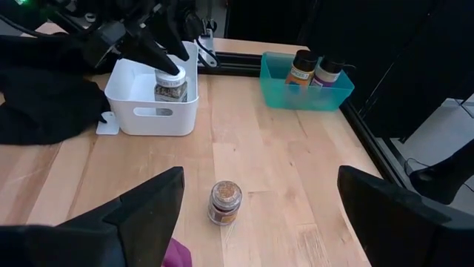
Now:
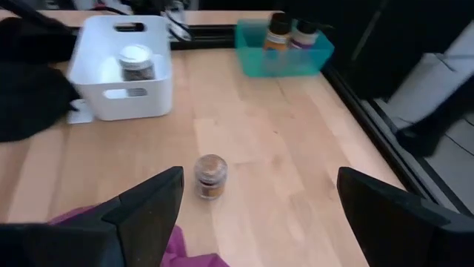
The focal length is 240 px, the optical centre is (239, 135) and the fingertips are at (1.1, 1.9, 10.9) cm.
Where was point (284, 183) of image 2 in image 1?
[295, 218]
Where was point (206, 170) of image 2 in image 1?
[221, 196]
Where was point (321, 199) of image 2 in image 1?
[333, 240]
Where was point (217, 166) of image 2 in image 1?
[232, 193]
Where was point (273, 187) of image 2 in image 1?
[285, 220]
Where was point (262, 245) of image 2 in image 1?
out of view
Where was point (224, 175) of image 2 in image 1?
[238, 203]
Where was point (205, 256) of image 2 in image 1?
out of view
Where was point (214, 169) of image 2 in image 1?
[229, 196]
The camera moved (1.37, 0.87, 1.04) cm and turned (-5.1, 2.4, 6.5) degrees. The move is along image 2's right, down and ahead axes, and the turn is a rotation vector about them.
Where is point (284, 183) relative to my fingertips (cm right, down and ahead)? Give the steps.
In image 1: (295, 218)
Lens distortion: small
Corrected for the turn = (295, 218) rotated by (5.1, -2.4, -6.5) degrees = (291, 188)
Shift in x = 291 - 284 = 7 px, too small to triangulate
Depth by eye ≈ 35.2 cm
Right of the camera = (x - centre x) × depth / focal length = (284 - 239) × 35.2 / 240 = 6.6 cm
Down from the camera = (y - centre y) × depth / focal length = (183 - 135) × 35.2 / 240 = 7.0 cm
Offset = (right, down, depth) - fingertips = (6.6, 7.0, 35.2) - (1.1, 1.9, 10.9) = (5.5, 5.1, 24.3) cm
If I closed now, would that point be between the fingertips? no
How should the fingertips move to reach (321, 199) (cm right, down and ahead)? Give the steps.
In image 1: (333, 240)
Lens distortion: small
Corrected for the turn = (333, 240) rotated by (5.1, -2.4, -6.5) degrees = (328, 204)
Shift in x = 328 - 321 = 7 px, too small to triangulate
Depth by eye ≈ 34.2 cm
Right of the camera ≈ 11.8 cm
Down from the camera ≈ 9.3 cm
Offset = (right, down, depth) - fingertips = (11.8, 9.3, 34.2) - (1.1, 1.9, 10.9) = (10.7, 7.4, 23.3) cm
If I closed now, would that point be between the fingertips? no
